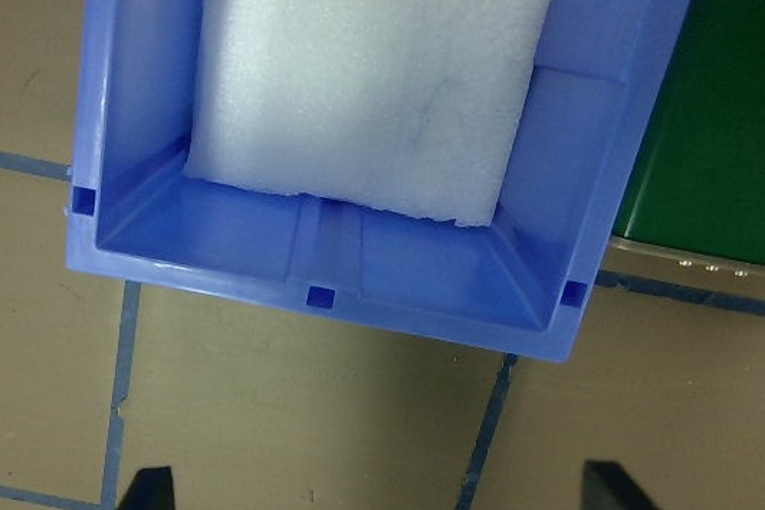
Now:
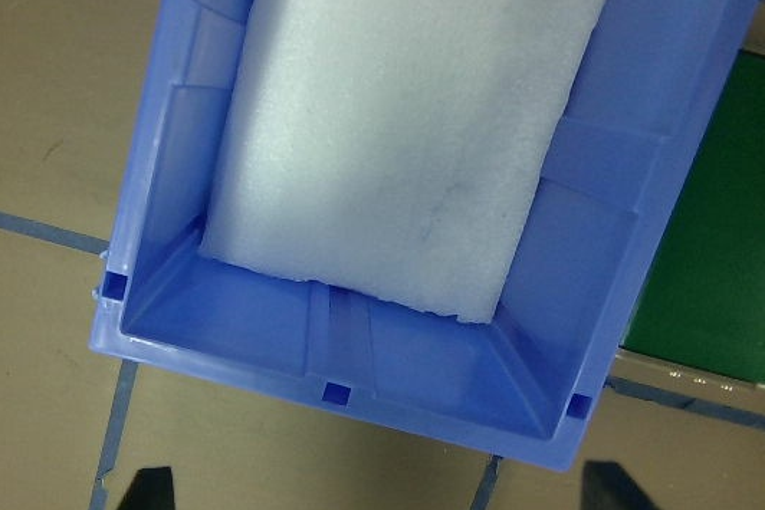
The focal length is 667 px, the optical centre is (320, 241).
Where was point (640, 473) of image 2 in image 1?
[657, 371]
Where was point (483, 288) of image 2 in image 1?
[481, 188]
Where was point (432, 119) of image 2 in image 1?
[414, 12]
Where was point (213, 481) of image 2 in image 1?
[226, 404]
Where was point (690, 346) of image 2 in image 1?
[699, 231]
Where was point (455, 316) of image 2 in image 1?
[453, 221]
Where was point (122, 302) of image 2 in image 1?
[94, 217]
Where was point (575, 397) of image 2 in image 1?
[569, 284]
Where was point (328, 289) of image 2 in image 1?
[319, 202]
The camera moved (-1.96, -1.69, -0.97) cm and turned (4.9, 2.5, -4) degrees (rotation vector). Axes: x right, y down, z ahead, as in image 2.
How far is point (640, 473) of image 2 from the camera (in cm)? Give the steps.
Match in image 1: (657, 371)
Lens distortion: small
Corrected for the turn = (657, 371) rotated by (-4.9, -2.5, 4) degrees = (616, 450)
Disparity in x = 616 - 640 = -24 px
Pixels from centre = 616 - 320 = 296 px
Depth = (focal length * move right - pixels from centre * move ahead) / disparity = (667 * (-1.96) - 296 * (-0.97)) / (-24) = (-1307.32 - (-287.12)) / (-24) = -1020.2 / (-24) = 42.5 cm
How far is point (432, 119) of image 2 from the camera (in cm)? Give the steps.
Match in image 1: (414, 12)
Lens distortion: small
Corrected for the turn = (414, 12) rotated by (-4.9, -2.5, 4) degrees = (396, 81)
Disparity in y = 81 - 119 = -38 px
Pixels from centre = 81 - 241 = -160 px
Depth = (focal length * move down - pixels from centre * move ahead) / disparity = (667 * (-1.69) - (-160) * (-0.97)) / (-38) = (-1127.23 - 155.2) / (-38) = -1282.43 / (-38) = 33.7 cm
